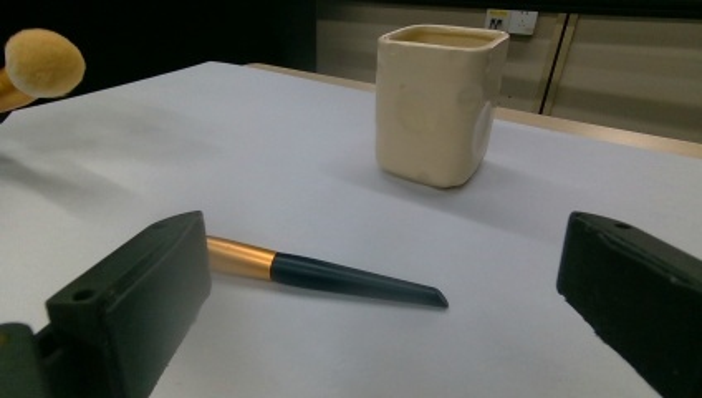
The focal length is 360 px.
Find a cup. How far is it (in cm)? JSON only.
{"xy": [439, 62], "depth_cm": 23.3}
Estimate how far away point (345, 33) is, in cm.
165.8
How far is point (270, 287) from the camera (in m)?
0.207
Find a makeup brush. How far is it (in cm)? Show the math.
Position in the image: (237, 259)
Edge pixels: (323, 290), (329, 262)
Span in pixels = sqrt((329 - 323)**2 + (290 - 262)**2) = 29 px
True span ~ 1.5 cm
Depth = focal length * true span / span in pixels = 360 * 1.5 / 29 = 18.6 cm
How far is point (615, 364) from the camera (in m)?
0.163
